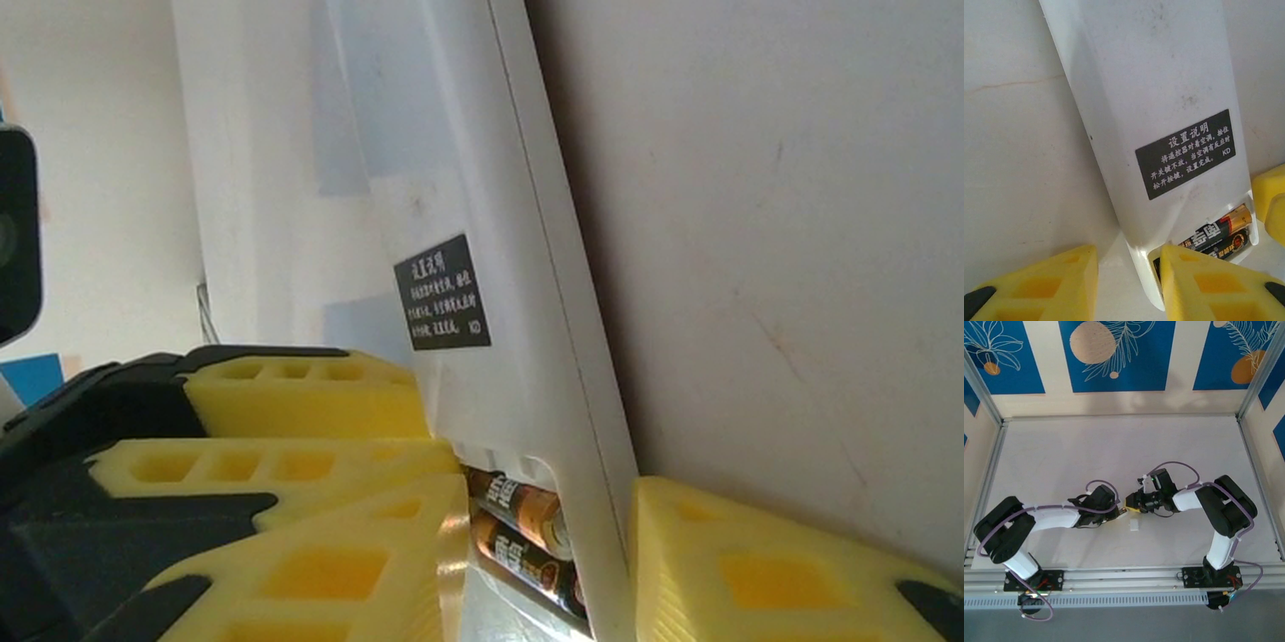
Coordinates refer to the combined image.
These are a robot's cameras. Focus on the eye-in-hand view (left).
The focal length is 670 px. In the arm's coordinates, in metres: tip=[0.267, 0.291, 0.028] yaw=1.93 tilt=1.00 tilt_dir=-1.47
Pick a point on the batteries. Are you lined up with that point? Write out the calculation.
Batteries: at (531, 529)
Going straight down, the gripper lands at: (557, 504)
Gap right in the picture ≈ -0.005 m
Gap up in the picture ≈ -0.008 m
Picture right, in the arm's axes = (cos(yaw), sin(yaw)) = (cos(1.93), sin(1.93)) = (-0.352, 0.936)
Picture up, in the arm's axes = (-sin(yaw), cos(yaw)) = (-0.936, -0.352)
Move = gap right × picture right + gap up × picture up = -0.005 × (-0.352, 0.936) + (-0.008) × (-0.936, -0.352) = (0.009, -0.002) m
Goal = tip + move = (0.267, 0.291) + (0.009, -0.002) = (0.276, 0.289) m
Length of the move = √(0.009² + (-0.002)²) = 0.009 m
Lined up (within 0.02 m)? 0.009 < 0.02, so yes
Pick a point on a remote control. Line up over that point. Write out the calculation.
Remote control: at (448, 167)
Going straight down, the gripper lands at: (557, 504)
Gap right in the picture ≈ -0.025 m
Gap up in the picture ≈ 0.045 m
Picture right, in the arm's axes = (cos(yaw), sin(yaw)) = (cos(1.93), sin(1.93)) = (-0.352, 0.936)
Picture up, in the arm's axes = (-sin(yaw), cos(yaw)) = (-0.936, -0.352)
Move = gap right × picture right + gap up × picture up = -0.025 × (-0.352, 0.936) + 0.045 × (-0.936, -0.352) = (-0.033, -0.039) m
Goal = tip + move = (0.267, 0.291) + (-0.033, -0.039) = (0.234, 0.252) m
Length of the move = √((-0.033)² + (-0.039)²) = 0.051 m
Lined up before the move (within 0.02 m)? 0.051 ≥ 0.02, so no
